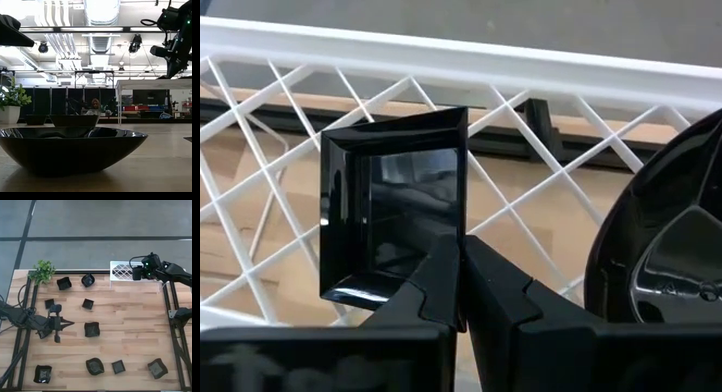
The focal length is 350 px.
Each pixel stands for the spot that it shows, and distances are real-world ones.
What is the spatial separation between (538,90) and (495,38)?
1.300 meters

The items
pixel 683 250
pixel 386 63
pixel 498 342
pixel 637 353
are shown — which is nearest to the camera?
pixel 637 353

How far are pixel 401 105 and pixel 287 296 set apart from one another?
0.183 m

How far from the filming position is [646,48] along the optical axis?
1.272 m

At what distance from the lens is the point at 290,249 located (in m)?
0.134

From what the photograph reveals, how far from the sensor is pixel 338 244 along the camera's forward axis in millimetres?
128

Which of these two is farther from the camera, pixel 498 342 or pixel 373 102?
pixel 373 102

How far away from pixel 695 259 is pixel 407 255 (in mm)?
93

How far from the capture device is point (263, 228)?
290 mm

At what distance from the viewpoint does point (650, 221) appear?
0.116 meters

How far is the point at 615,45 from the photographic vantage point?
1.284 m

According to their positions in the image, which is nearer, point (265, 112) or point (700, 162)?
point (700, 162)

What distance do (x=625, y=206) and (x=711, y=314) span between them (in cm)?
3.9

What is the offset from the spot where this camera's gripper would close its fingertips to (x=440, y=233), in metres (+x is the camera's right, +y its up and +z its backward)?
(-0.009, 0.005, -0.016)

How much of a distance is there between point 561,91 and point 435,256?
94 millimetres

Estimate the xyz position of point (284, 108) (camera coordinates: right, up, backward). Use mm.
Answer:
(-157, 78, -301)

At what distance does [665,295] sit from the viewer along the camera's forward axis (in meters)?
0.112

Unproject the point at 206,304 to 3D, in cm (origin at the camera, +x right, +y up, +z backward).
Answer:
(-10.0, -4.3, -13.1)

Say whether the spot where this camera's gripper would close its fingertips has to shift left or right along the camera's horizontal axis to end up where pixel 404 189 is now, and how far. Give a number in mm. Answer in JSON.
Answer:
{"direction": "left", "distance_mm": 23}

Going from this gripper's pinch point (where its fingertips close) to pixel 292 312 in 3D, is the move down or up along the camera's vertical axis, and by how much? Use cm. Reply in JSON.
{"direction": "down", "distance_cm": 7.4}

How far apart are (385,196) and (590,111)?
0.086 meters

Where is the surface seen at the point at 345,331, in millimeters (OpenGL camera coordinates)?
(-11, -13, -34)

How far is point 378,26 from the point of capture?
1.376 metres

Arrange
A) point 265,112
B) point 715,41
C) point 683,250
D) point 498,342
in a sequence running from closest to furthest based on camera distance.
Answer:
1. point 498,342
2. point 683,250
3. point 265,112
4. point 715,41

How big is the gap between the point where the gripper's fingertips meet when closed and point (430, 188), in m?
0.030

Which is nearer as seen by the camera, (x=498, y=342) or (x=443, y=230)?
(x=498, y=342)

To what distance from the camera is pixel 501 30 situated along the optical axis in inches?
52.52
